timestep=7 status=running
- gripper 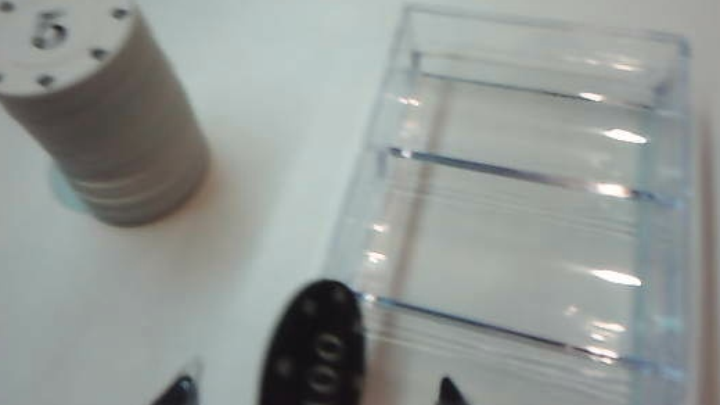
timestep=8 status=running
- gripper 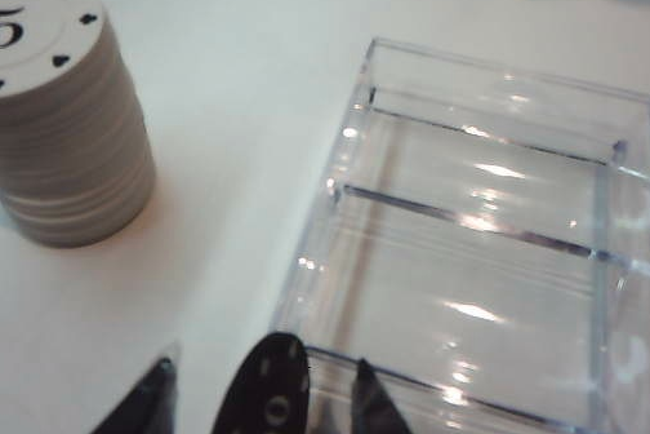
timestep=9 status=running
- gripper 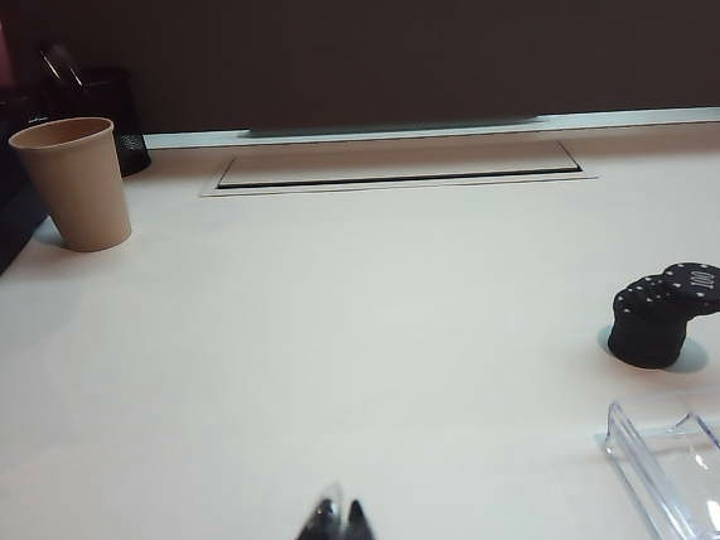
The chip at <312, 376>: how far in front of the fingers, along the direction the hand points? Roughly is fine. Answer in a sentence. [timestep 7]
The forward distance from the fingertips along the gripper's pointing direction to the chip at <312, 376> is 2 cm.
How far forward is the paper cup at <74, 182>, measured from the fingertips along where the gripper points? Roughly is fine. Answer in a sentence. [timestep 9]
Moving straight along its axis, the tool tip reaches the level of the paper cup at <74, 182> after 36 cm.
